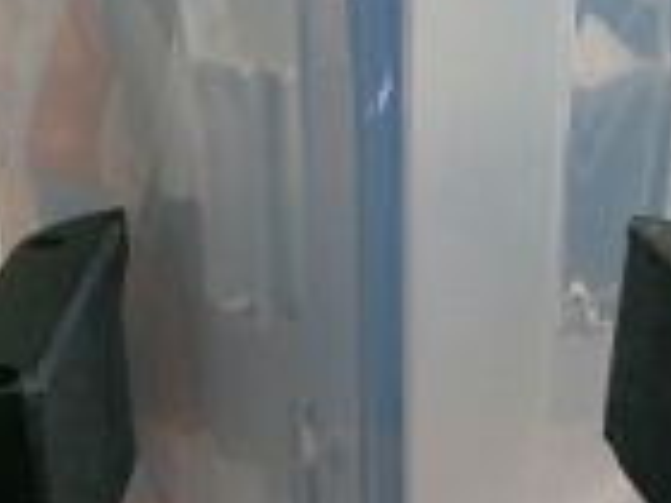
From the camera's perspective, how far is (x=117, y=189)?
0.120 metres

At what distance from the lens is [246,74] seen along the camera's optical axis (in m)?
0.095

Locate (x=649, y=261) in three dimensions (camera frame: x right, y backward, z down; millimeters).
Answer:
(31, -104, 1)

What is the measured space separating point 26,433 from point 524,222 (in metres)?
0.060

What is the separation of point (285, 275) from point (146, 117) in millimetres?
25

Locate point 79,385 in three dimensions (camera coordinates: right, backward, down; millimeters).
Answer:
(-22, -88, 12)

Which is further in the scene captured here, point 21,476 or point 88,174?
point 88,174

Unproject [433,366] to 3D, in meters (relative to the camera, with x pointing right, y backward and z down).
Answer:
(0.010, -0.102, 0.011)

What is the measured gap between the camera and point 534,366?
125 mm

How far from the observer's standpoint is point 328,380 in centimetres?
9.7

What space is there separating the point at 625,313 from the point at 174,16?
5.7 centimetres

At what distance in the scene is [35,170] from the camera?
0.138 metres

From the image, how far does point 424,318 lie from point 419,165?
15 millimetres

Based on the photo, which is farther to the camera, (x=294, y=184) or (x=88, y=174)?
(x=88, y=174)

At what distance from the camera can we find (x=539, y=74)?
11.0 centimetres

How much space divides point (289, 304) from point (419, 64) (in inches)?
0.98

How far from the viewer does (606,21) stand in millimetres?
122

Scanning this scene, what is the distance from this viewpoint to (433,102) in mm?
96

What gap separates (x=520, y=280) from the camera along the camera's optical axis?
4.60 inches

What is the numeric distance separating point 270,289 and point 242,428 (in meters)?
0.017
